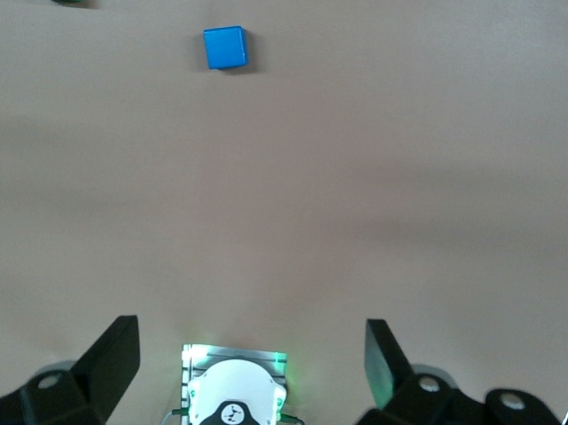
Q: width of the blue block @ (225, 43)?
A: roughly 5.3 cm
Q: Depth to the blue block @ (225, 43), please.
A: roughly 50.8 cm
